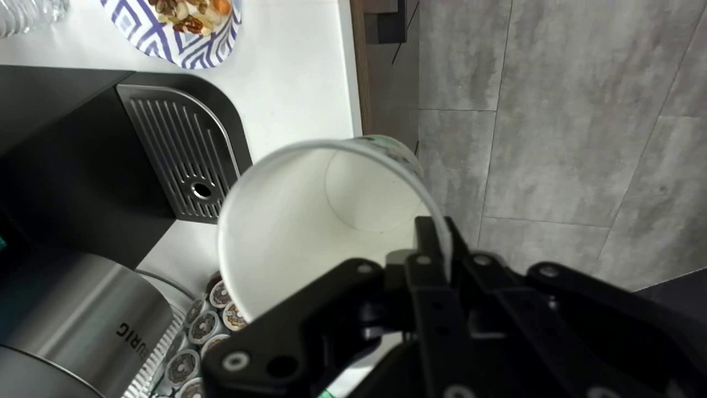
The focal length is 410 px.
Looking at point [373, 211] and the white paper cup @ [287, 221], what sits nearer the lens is the white paper cup @ [287, 221].
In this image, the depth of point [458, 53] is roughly 119.9 centimeters.
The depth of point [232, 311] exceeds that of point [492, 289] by 50.8 centimeters.
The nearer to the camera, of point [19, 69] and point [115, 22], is point [115, 22].
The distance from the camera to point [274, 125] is 47.6 centimeters.
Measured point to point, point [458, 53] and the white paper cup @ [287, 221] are 113.1 centimeters apart.
